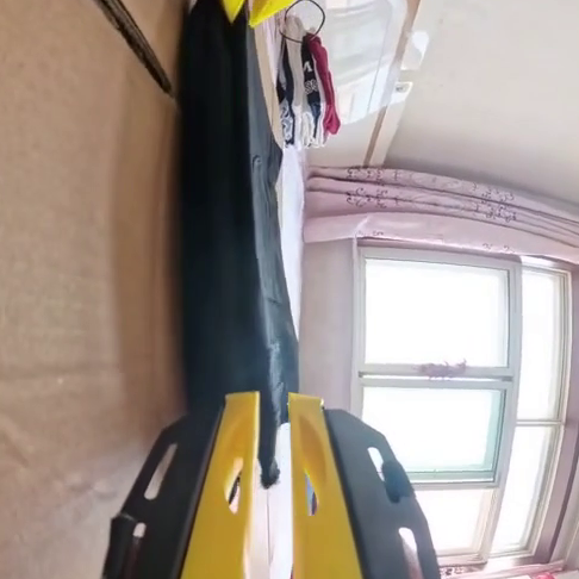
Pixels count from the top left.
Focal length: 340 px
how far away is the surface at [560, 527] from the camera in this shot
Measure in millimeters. 1950 mm
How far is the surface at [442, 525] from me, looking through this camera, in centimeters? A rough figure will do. 221 cm
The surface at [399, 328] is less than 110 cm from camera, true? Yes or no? no
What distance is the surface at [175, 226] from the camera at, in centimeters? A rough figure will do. 21 cm
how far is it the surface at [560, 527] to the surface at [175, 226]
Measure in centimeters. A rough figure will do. 373 cm
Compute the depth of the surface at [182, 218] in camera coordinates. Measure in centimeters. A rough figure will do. 22 cm
